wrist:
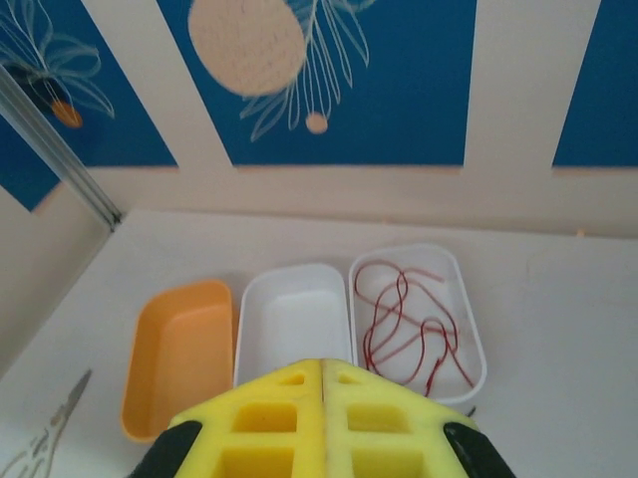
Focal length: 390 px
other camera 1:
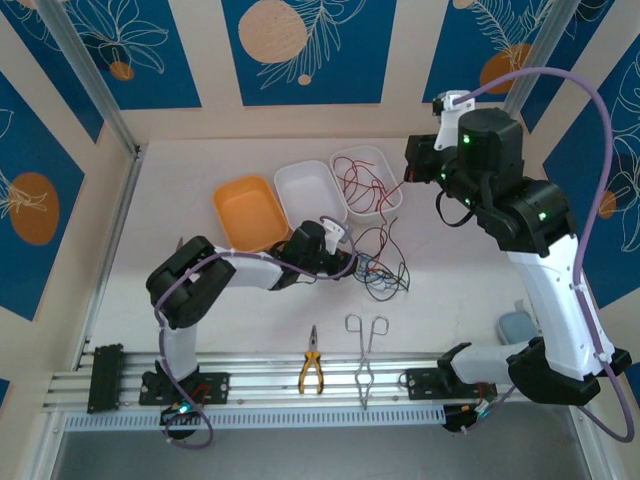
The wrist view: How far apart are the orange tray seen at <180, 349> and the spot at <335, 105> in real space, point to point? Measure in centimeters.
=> 46.7
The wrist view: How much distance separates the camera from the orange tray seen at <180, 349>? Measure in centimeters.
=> 65.2
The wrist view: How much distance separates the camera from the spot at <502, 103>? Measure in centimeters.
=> 52.4
